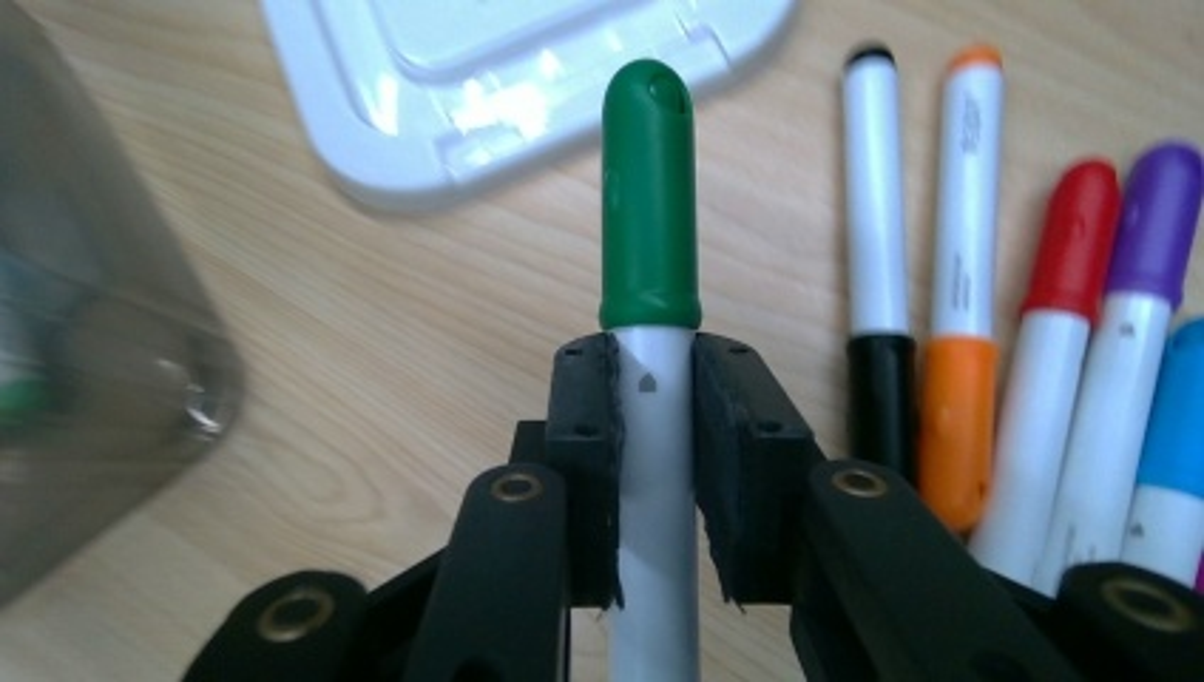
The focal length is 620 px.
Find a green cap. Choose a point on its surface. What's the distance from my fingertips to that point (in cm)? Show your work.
Where the fingertips would meet: at (650, 377), depth ≈ 11.2 cm
Green cap: at (651, 214), depth ≈ 10.4 cm
Ahead = object depth − fingertip depth = 10.4 − 11.2 = -0.8 cm
Right of the fingertips ≈ 0.0 cm
Down from the fingertips ≈ -2.8 cm
Total distance = √(ahead² + right² + down²) = √((-0.8)² + 0.0² + (-2.8)²) = 2.9 cm
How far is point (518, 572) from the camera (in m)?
0.06
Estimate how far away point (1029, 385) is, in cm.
15.5
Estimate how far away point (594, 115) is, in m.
0.19
